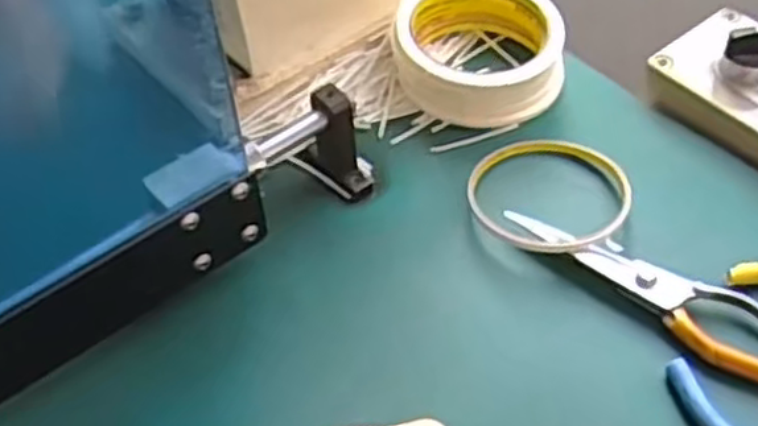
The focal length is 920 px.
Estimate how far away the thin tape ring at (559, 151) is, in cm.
46.9
